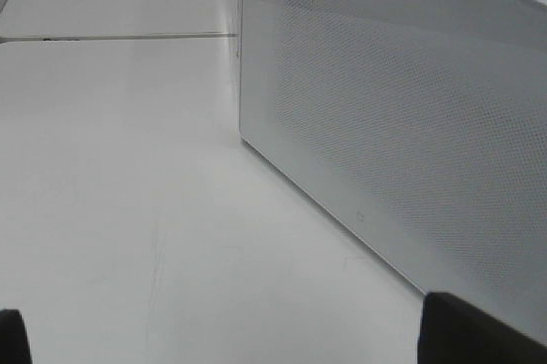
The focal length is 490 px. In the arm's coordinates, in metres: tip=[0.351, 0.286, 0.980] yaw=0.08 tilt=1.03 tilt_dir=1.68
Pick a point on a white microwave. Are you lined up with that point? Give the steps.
White microwave: at (400, 109)
Spot straight below the gripper: below the picture
Offset right in the picture ≈ 0.115 m
Offset up in the picture ≈ 0.211 m
Picture right, in the arm's axes = (cos(yaw), sin(yaw)) = (cos(0.08), sin(0.08)) = (0.997, 0.080)
Picture up, in the arm's axes = (-sin(yaw), cos(yaw)) = (-0.080, 0.997)
Move = offset right × picture right + offset up × picture up = 0.115 × (0.997, 0.080) + 0.211 × (-0.080, 0.997) = (0.098, 0.220) m
New position = tip + move = (0.351, 0.286) + (0.098, 0.220) = (0.449, 0.506) m
Length of the move = √(0.098² + 0.220²) = 0.241 m
Lined up (within 0.02 m)? 0.241 ≥ 0.02, so no
